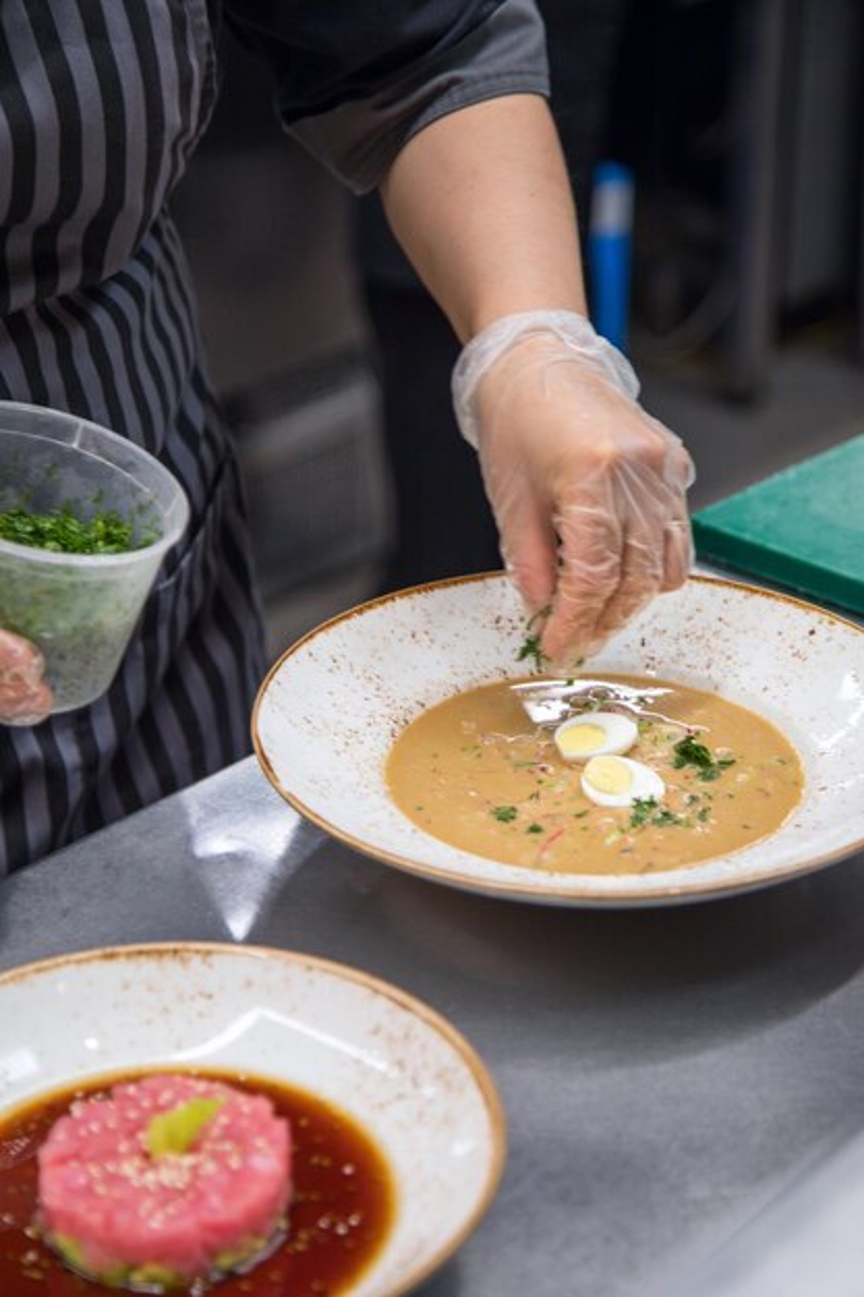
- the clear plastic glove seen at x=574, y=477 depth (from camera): 109.6 cm
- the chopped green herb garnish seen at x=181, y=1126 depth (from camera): 81.9 cm
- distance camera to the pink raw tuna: 81.2 cm
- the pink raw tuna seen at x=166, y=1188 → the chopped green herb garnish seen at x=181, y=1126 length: 1.9 cm
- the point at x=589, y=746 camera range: 106.4 cm
